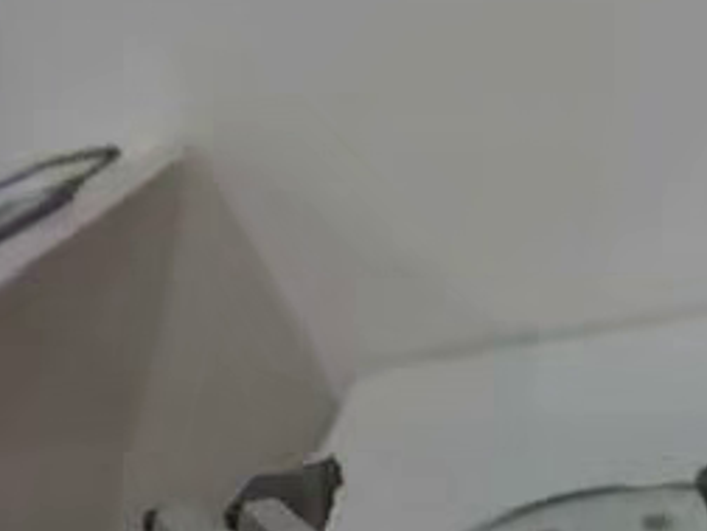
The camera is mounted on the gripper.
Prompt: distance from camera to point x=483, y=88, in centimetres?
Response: Roughly 61.4 centimetres from the viewpoint.

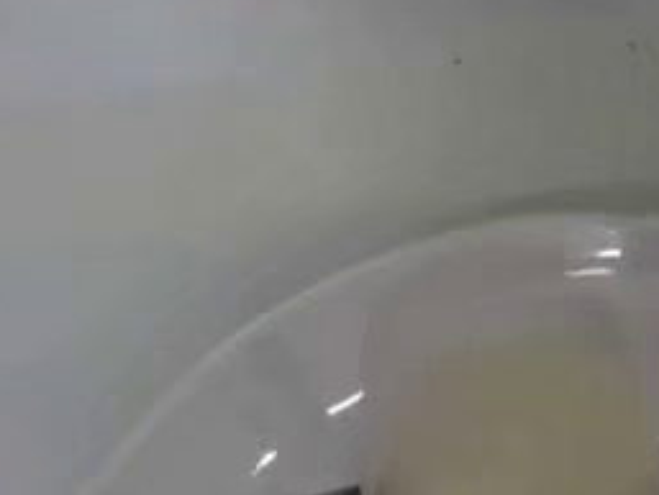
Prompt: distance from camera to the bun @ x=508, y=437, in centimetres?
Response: Roughly 22.4 centimetres from the viewpoint.

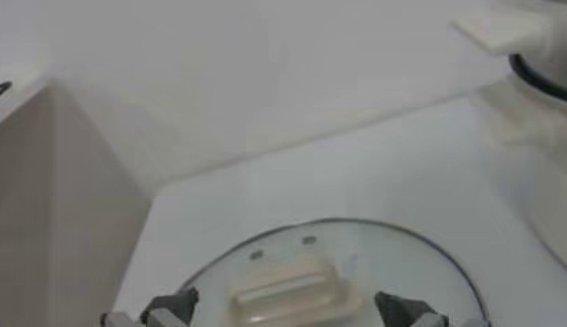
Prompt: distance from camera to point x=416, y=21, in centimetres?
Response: Roughly 58.3 centimetres from the viewpoint.

